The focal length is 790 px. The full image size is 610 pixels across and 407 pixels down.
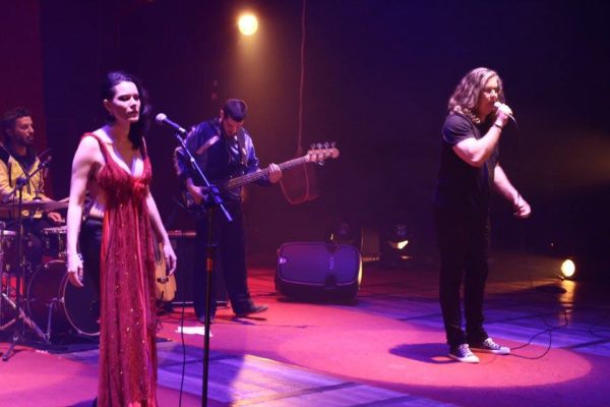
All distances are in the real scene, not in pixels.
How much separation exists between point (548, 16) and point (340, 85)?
326 cm

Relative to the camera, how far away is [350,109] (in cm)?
1177

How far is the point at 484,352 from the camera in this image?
5.20 m

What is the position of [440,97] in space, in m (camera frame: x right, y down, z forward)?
(1.90, -1.49, 11.04)

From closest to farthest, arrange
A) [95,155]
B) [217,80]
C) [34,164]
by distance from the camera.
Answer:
[95,155], [34,164], [217,80]

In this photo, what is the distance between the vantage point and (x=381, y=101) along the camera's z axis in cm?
1162

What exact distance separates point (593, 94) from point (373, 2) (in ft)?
10.3

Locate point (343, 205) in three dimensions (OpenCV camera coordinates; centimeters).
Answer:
(59, 2, 1216)

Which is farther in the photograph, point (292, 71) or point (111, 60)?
point (292, 71)

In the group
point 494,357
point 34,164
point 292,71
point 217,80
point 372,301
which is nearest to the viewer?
point 494,357

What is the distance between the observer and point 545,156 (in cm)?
1048

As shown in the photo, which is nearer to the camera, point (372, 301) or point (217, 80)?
point (372, 301)

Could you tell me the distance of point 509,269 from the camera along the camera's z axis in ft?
34.6

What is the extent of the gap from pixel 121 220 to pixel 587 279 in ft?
24.3

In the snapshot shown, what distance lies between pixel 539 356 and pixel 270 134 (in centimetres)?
726

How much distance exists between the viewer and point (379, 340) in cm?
571

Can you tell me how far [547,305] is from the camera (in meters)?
7.39

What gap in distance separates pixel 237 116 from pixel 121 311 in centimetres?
303

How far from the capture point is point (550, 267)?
1037 centimetres

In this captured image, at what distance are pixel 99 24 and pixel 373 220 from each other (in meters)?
5.31

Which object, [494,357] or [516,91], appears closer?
[494,357]

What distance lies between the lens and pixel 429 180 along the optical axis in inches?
457

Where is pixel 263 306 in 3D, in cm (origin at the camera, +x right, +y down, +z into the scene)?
(-36, 90, 689)
